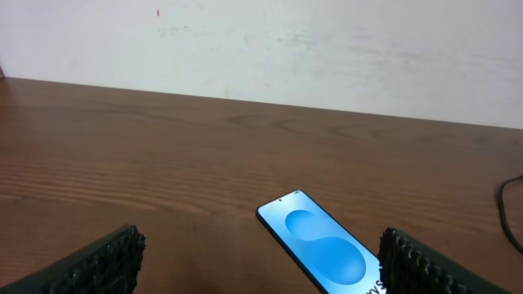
Please say distance from gripper finger tip until the phone @ (x=338, y=264). Answer in meters.
Answer: 0.207 metres
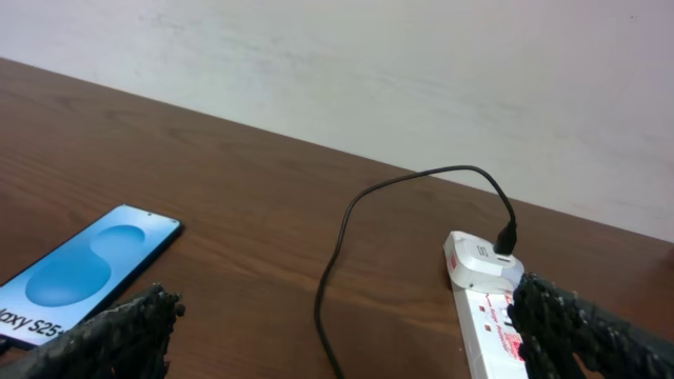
Please say distance from gripper finger tip until the phone @ (x=71, y=283). Answer in meters.
Answer: 0.276 metres
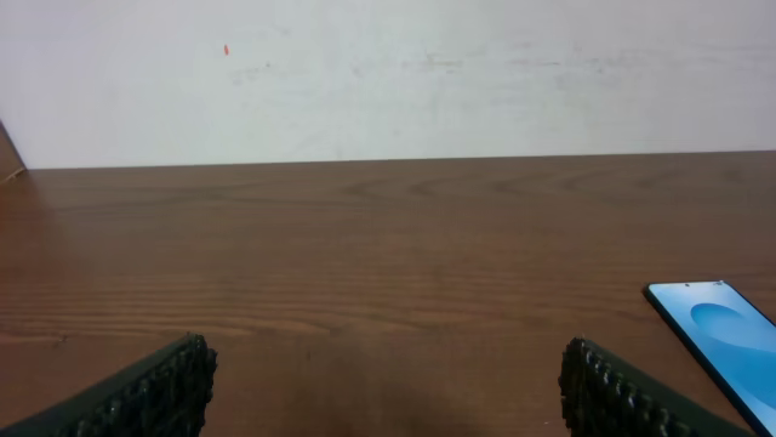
Please say distance from gripper finger tip until the phone @ (x=725, y=331). Answer in meters.
Answer: 0.334 metres
